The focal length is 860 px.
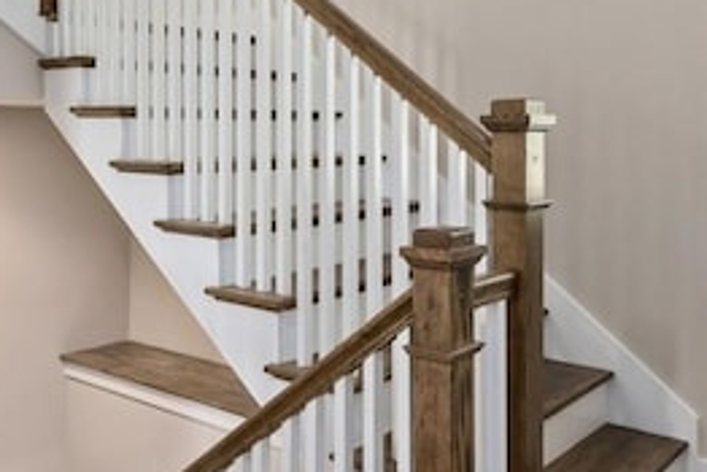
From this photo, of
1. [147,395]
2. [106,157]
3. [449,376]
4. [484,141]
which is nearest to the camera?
[449,376]

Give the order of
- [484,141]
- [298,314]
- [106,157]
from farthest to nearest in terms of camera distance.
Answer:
[106,157] > [298,314] > [484,141]

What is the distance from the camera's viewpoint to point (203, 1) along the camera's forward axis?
2684mm

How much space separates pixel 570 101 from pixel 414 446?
5.67ft

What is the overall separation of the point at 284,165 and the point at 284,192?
0.08 meters

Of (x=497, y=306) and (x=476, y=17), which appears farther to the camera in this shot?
(x=476, y=17)

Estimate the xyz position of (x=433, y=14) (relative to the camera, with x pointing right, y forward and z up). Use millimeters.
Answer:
(330, 3477, 918)

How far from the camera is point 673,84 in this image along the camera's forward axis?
2853mm

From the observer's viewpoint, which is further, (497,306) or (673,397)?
(673,397)

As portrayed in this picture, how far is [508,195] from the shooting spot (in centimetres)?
205

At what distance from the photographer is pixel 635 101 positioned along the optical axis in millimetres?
2950

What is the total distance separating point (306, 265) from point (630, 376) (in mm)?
1276

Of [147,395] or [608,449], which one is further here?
[147,395]

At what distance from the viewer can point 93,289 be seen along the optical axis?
4697 millimetres

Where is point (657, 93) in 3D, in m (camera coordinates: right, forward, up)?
(1.05, 2.89, 0.50)

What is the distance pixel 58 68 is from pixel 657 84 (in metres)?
2.16

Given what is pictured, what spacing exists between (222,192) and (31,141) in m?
2.05

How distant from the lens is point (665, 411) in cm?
298

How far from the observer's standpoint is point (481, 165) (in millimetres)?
2090

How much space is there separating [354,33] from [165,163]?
857 millimetres

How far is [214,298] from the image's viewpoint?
2706mm

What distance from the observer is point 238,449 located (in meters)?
1.99

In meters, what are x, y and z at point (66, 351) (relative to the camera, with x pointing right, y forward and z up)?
(-1.47, 4.59, -0.57)
